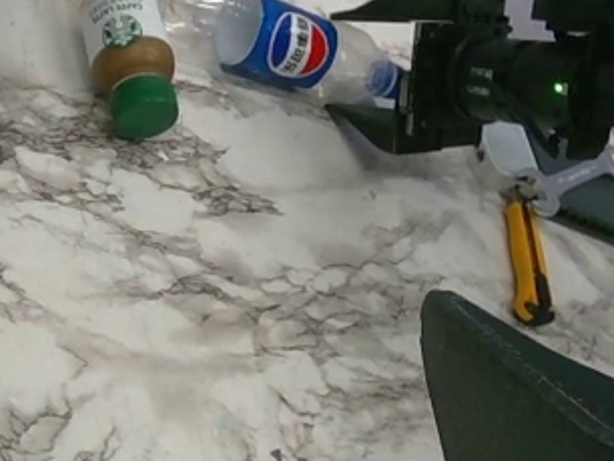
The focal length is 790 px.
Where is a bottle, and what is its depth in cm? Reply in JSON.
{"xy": [131, 59], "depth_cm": 46.9}
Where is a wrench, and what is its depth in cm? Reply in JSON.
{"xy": [542, 189], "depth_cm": 69.5}
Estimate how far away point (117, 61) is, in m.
0.47
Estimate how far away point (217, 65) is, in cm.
58.7
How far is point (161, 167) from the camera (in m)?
0.50
